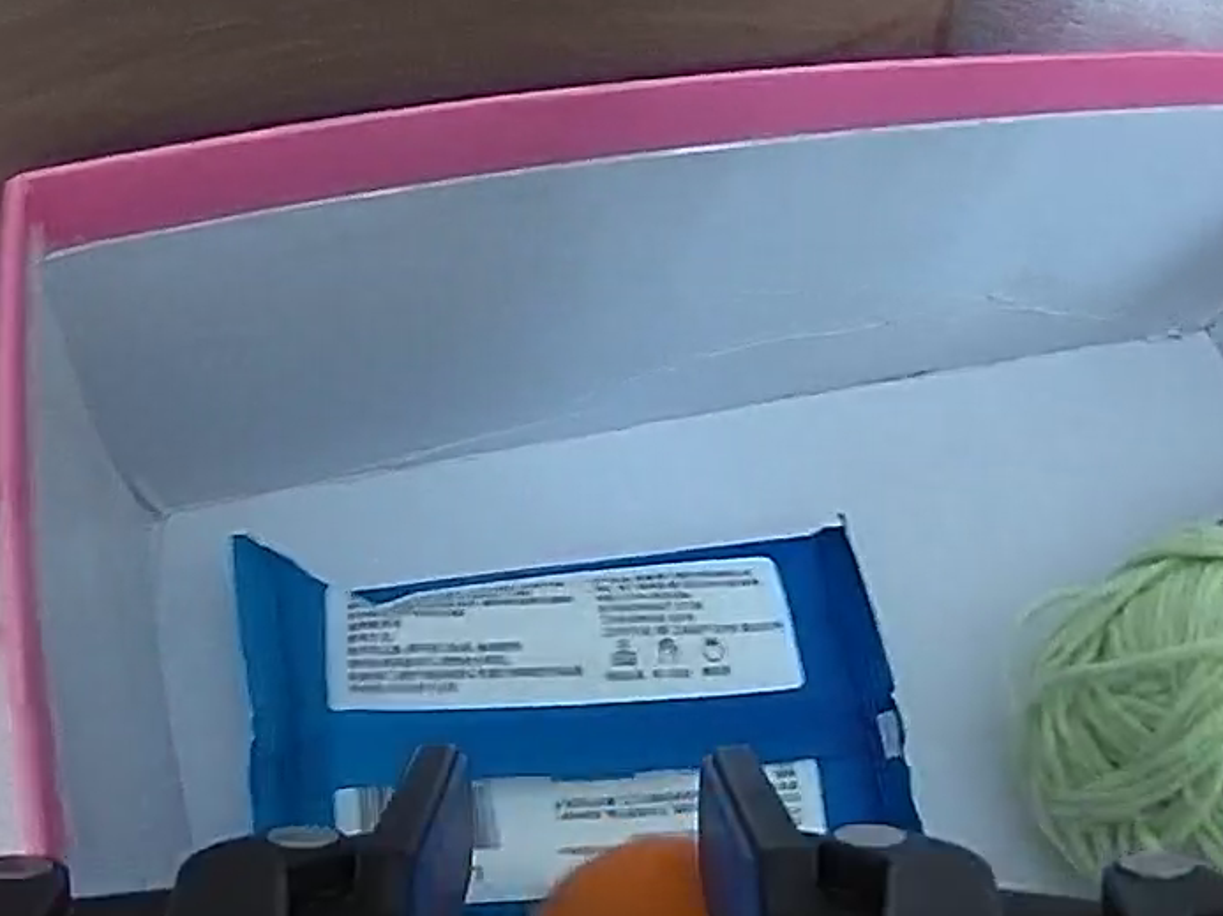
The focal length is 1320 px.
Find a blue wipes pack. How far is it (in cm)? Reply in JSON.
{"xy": [585, 692], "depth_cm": 24.3}
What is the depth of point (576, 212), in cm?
22.2
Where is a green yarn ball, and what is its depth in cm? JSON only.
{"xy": [1202, 701], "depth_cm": 20.8}
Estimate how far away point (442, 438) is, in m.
0.279
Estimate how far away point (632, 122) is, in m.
0.207
